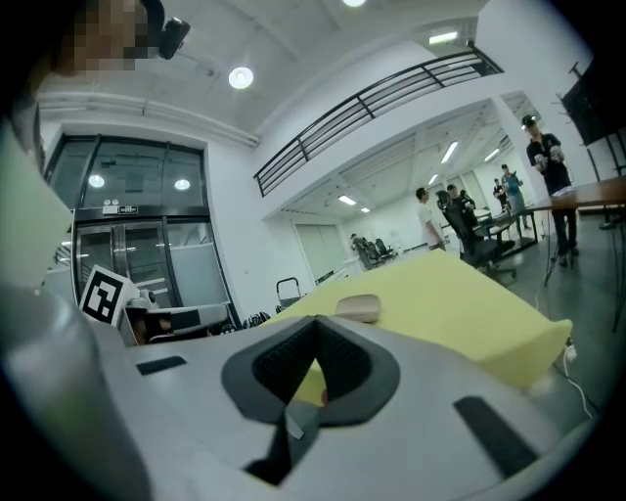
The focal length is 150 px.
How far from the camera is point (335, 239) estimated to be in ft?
21.61

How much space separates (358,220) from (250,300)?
556.4 cm

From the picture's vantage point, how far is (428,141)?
7.675ft

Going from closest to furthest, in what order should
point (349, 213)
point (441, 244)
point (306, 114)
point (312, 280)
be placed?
point (441, 244) → point (306, 114) → point (312, 280) → point (349, 213)

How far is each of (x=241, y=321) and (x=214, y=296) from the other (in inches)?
28.16

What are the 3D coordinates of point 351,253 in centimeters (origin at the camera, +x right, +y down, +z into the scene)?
(165.8, 36.9, 659.3)

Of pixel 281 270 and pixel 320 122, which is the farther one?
pixel 281 270

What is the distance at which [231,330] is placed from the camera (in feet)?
6.75

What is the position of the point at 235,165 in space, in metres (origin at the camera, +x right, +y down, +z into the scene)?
(-2.076, -2.078, 3.292)

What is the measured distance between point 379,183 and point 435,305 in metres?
4.66

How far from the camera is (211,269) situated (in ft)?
8.60

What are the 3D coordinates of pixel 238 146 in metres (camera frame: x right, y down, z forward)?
(-2.232, -2.887, 3.523)

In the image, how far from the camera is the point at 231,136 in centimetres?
317.0

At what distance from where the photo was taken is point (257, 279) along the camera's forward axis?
9.718ft

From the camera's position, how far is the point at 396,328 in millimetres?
328

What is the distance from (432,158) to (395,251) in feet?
12.56

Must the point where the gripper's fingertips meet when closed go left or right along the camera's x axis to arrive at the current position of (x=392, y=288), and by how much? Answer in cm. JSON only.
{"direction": "right", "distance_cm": 36.3}

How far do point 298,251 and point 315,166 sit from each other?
2.40m

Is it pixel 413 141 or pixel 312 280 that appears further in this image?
pixel 312 280

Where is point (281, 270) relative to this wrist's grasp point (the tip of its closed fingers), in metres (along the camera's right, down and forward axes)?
(-0.825, 0.553, 3.427)

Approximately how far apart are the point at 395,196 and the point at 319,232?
348.4cm

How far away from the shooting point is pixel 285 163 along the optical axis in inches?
122.26

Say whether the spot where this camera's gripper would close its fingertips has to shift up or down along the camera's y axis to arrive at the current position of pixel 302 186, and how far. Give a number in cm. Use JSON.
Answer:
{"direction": "up", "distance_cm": 123.9}

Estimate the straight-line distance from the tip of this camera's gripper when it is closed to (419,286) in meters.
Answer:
0.60

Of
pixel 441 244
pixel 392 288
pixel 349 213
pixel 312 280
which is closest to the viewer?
pixel 392 288

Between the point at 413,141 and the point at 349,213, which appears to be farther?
the point at 349,213

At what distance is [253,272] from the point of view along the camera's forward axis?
295.2 cm
